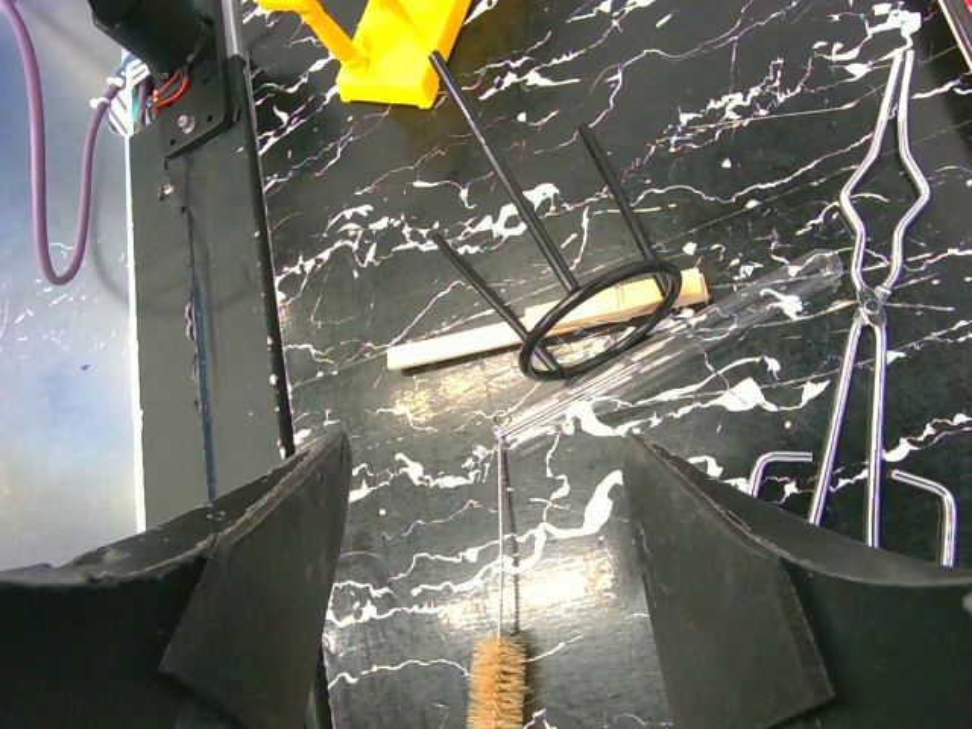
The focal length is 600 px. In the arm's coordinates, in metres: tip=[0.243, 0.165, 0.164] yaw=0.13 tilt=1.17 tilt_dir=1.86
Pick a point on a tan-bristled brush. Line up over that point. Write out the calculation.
Tan-bristled brush: at (497, 679)
Going straight down, the gripper lands at: (604, 490)
Offset right in the image ≈ -0.052 m
Offset up in the image ≈ -0.086 m
Image right, in the arm's axes = (cos(yaw), sin(yaw)) = (cos(0.13), sin(0.13)) = (0.992, 0.130)
Image up, in the arm's axes = (-sin(yaw), cos(yaw)) = (-0.130, 0.992)
Move = offset right × image right + offset up × image up = -0.052 × (0.992, 0.130) + (-0.086) × (-0.130, 0.992) = (-0.040, -0.092) m
Goal = tip + move = (0.243, 0.165) + (-0.040, -0.092) = (0.203, 0.073) m
Length of the move = √((-0.040)² + (-0.092)²) = 0.100 m
Already lined up (within 0.02 m)? 0.100 ≥ 0.02, so no
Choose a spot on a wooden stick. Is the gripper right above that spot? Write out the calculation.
Wooden stick: at (626, 302)
Going straight down, the gripper lands at: (604, 490)
Offset right in the image ≈ 0.020 m
Offset up in the image ≈ 0.088 m
Image right, in the arm's axes = (cos(yaw), sin(yaw)) = (cos(0.13), sin(0.13)) = (0.992, 0.130)
Image up, in the arm's axes = (-sin(yaw), cos(yaw)) = (-0.130, 0.992)
Move = offset right × image right + offset up × image up = 0.020 × (0.992, 0.130) + 0.088 × (-0.130, 0.992) = (0.008, 0.090) m
Goal = tip + move = (0.243, 0.165) + (0.008, 0.090) = (0.251, 0.255) m
Length of the move = √(0.008² + 0.090²) = 0.090 m
Lined up (within 0.02 m)? 0.090 ≥ 0.02, so no
